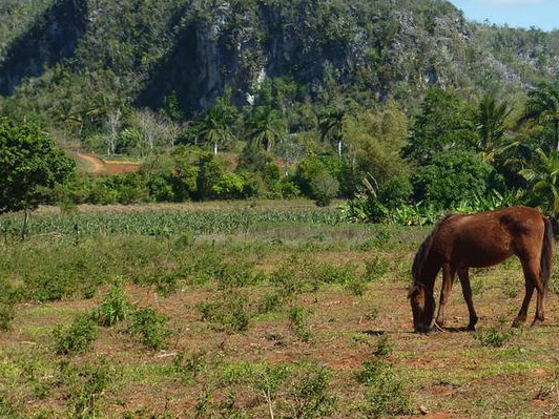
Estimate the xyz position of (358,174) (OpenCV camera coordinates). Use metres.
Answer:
(4.83, -2.10, 60.85)

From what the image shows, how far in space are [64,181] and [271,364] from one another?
2725 centimetres

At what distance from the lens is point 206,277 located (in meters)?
21.6

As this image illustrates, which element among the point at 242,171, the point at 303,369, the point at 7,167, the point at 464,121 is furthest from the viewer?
the point at 242,171

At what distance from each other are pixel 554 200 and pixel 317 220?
1632 centimetres

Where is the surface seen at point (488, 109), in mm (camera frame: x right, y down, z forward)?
(11696, -5577, 55270)

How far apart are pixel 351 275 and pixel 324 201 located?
39762 mm

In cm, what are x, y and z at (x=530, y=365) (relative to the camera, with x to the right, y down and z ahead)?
(269, 168, 1069)

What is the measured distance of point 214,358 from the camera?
40.8ft

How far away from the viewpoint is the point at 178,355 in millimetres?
12064

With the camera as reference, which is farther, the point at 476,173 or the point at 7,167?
the point at 476,173

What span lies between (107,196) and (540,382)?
58.3m

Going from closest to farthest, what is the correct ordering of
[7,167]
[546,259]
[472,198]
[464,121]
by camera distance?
1. [546,259]
2. [7,167]
3. [472,198]
4. [464,121]

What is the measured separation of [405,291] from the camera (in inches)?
756

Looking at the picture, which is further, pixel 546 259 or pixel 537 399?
pixel 546 259

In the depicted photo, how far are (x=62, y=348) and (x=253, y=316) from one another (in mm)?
3504

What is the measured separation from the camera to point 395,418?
9146 millimetres

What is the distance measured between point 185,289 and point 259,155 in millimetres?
54888

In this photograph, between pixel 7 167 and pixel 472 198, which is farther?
pixel 472 198

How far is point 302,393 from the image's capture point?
954 cm

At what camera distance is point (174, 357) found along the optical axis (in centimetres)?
1248

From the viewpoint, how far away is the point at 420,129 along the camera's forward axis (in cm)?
6126

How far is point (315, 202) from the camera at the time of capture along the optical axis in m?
61.6
